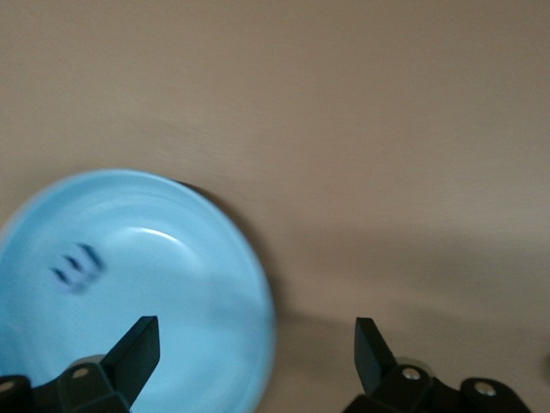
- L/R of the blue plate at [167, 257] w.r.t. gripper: left
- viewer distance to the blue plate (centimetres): 23.3
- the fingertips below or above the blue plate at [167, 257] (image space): below
